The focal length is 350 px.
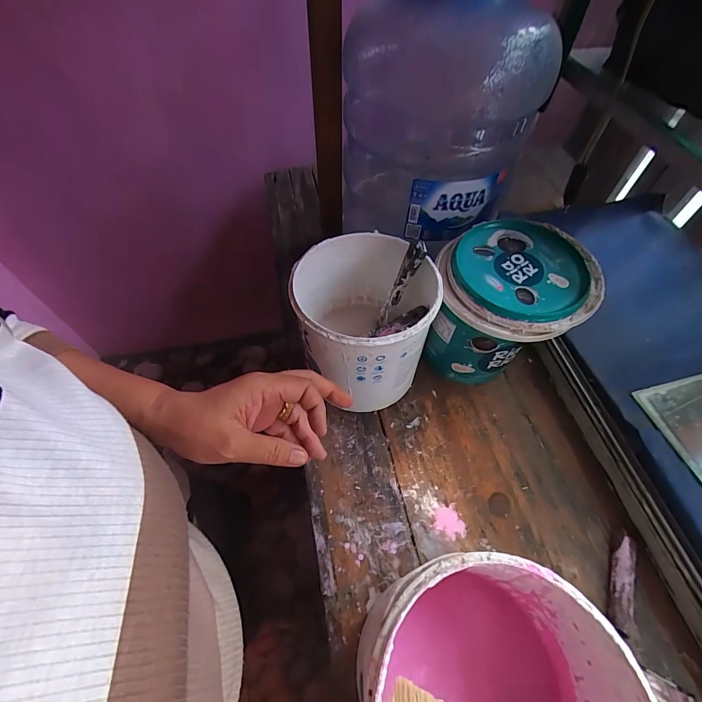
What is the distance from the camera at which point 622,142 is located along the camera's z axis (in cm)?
63.8

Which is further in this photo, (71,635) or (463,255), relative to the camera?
(463,255)

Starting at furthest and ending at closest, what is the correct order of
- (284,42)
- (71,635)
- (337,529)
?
(337,529) → (284,42) → (71,635)

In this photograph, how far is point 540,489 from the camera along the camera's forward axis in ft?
1.522

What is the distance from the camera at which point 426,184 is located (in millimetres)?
457

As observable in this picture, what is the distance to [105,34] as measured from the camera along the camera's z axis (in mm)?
762

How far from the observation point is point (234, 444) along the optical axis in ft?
0.813

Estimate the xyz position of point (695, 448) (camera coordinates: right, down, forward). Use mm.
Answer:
(447, 126, 460)

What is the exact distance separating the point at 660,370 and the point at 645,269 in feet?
0.743

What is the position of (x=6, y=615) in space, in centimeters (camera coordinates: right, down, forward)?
(-14.0, 10.8, 14.4)

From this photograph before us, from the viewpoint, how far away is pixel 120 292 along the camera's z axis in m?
1.083

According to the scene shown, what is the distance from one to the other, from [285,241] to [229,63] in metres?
0.311

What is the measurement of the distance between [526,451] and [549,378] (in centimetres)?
13.2

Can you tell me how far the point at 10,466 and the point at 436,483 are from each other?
42.1 centimetres

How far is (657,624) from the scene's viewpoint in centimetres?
39.6

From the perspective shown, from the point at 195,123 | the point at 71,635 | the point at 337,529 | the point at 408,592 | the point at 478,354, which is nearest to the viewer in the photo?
the point at 71,635

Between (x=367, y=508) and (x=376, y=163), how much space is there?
50.3 centimetres

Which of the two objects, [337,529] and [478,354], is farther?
[478,354]

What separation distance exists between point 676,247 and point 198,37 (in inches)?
36.71

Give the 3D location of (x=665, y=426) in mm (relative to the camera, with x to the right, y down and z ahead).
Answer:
(413, 99, 464)

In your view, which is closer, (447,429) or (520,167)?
(447,429)

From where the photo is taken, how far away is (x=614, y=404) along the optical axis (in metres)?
0.465

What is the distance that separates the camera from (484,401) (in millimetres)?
533
